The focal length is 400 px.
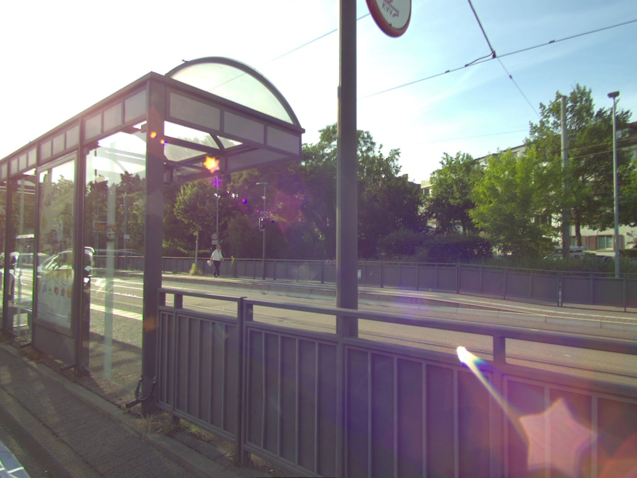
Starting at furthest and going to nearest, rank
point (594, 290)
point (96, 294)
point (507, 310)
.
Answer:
point (96, 294) → point (594, 290) → point (507, 310)

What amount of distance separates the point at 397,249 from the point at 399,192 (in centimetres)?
774

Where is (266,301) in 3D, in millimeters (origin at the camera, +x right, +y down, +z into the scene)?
(-1721, 1993, 12963)

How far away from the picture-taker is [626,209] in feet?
68.5

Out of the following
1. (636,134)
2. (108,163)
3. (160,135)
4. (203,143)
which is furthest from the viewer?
(636,134)

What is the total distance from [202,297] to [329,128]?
1288 cm

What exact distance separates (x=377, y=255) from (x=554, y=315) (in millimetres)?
19745

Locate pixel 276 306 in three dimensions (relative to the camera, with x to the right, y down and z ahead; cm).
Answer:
(-127, 195, 1177)

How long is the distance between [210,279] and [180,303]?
304 inches

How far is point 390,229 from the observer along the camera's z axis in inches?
1189

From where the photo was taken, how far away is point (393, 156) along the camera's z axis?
42.7 meters

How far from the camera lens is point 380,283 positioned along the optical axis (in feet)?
49.6

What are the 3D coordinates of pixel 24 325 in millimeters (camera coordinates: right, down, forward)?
(-4900, 1404, 6381)

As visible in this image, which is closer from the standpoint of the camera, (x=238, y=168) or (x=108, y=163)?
(x=108, y=163)

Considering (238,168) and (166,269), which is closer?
(238,168)

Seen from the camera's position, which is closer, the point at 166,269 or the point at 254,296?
the point at 254,296

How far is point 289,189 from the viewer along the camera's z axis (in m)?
28.9

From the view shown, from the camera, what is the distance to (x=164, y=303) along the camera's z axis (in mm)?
11876

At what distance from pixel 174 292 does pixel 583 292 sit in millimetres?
13742

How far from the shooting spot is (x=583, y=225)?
1488 inches

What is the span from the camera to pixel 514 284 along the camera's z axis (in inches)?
487

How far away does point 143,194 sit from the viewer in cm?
292

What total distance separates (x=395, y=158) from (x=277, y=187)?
611 inches
